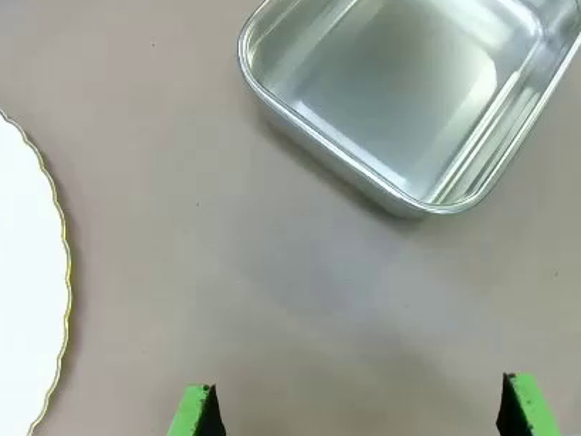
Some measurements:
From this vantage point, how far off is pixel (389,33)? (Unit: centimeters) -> 27
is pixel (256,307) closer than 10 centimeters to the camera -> No.
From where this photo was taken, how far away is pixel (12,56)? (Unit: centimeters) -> 27
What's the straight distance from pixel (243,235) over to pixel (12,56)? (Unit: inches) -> 7
